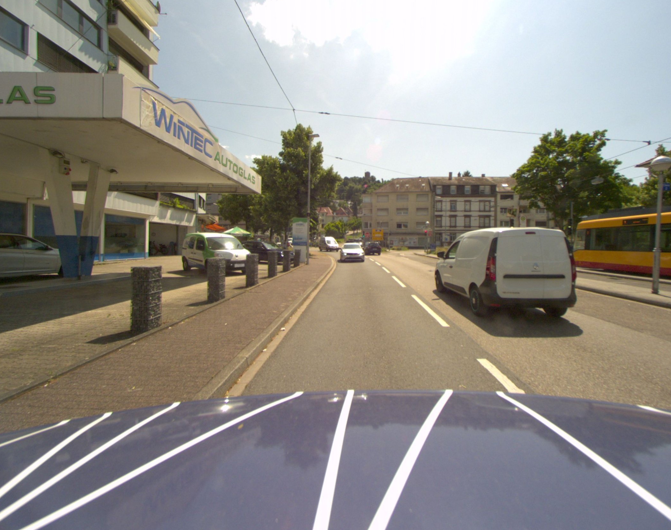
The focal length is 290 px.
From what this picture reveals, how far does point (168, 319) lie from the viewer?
610 cm

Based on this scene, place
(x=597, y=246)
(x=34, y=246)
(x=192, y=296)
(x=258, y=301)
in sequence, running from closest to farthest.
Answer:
1. (x=258, y=301)
2. (x=192, y=296)
3. (x=34, y=246)
4. (x=597, y=246)

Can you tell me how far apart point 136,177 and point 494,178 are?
68.6m

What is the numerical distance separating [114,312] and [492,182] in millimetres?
66494

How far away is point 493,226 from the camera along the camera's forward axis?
58321 mm

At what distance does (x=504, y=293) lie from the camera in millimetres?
4658

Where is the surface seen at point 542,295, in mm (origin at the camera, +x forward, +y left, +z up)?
(4459, -3302, -475)

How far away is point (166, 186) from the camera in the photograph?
12786mm

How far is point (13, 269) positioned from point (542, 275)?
1433 cm

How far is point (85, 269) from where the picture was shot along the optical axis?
9.93 m

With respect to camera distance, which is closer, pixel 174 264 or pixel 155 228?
pixel 174 264

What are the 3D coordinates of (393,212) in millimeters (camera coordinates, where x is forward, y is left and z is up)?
(62013, -12889, 11484)

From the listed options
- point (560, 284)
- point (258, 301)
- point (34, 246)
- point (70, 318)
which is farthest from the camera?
point (34, 246)

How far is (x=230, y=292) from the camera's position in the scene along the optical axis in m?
9.21

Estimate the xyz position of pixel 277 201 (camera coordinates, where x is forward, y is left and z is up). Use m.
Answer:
(29.09, 5.65, 6.40)

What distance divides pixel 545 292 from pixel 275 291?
282 inches

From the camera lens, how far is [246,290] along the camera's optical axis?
9354 mm

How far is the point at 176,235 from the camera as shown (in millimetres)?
26975

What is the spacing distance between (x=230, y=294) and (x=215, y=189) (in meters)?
6.43

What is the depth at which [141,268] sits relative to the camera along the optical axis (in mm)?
16202

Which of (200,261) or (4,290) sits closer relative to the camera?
(4,290)

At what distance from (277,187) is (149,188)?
16.8 metres

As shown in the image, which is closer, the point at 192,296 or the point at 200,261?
the point at 192,296
